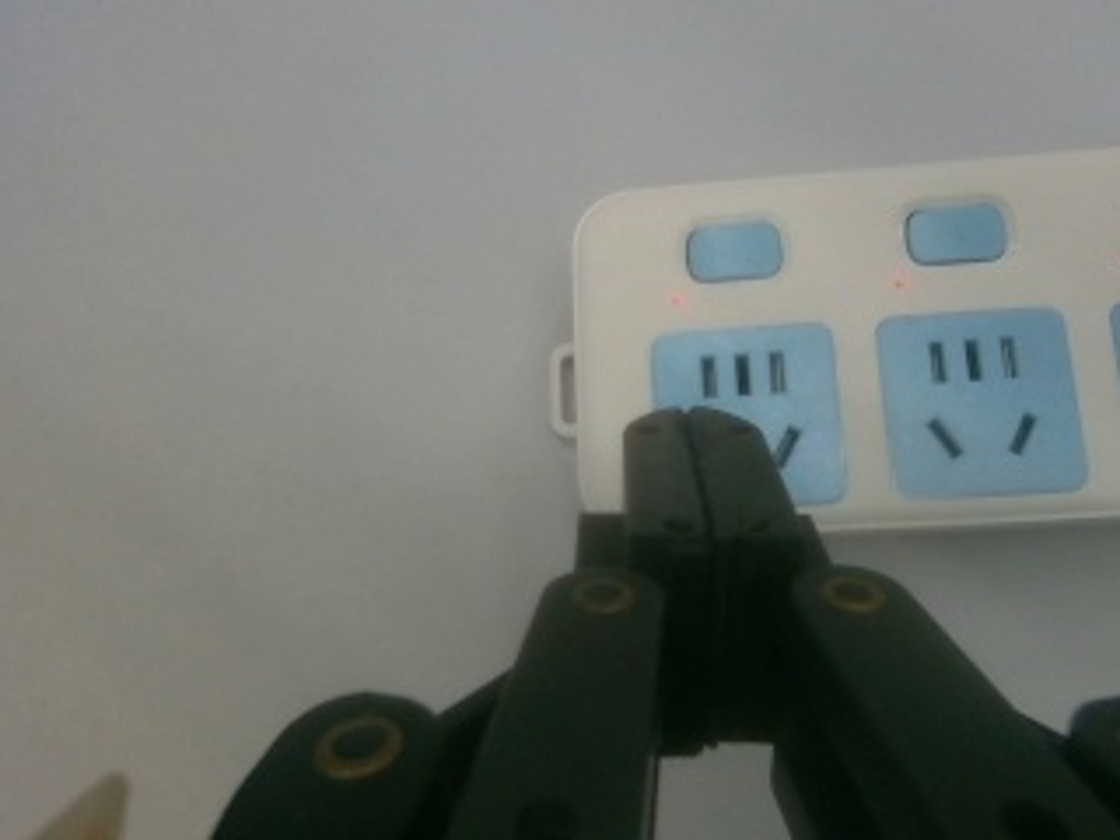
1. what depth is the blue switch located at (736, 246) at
Approx. 14.9 centimeters.
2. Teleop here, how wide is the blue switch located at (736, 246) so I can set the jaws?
Approx. 1.2 centimeters.
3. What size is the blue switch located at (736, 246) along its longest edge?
Approx. 1.8 centimeters.
